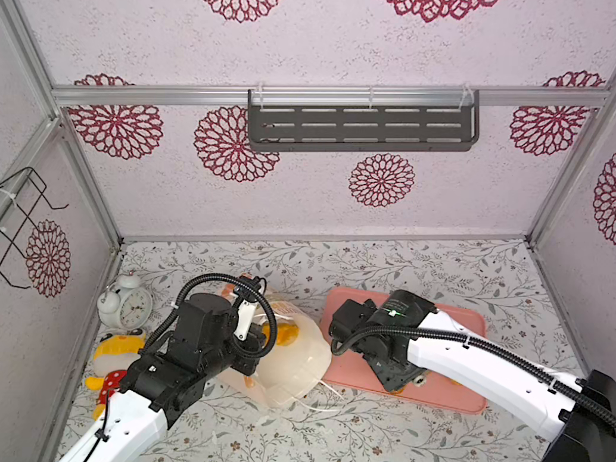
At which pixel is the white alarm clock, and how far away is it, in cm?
(128, 306), 99.9 cm
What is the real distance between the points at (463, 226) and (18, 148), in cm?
109.7
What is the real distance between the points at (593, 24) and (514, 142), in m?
0.27
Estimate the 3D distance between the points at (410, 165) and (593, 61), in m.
0.42
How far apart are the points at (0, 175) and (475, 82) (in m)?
0.96
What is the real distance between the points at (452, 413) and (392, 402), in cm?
12.4
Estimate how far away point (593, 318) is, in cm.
105.5
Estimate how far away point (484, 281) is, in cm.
115.1
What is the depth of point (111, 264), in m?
1.24
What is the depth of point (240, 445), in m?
0.88
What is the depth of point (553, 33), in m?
0.87
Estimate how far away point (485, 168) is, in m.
1.12
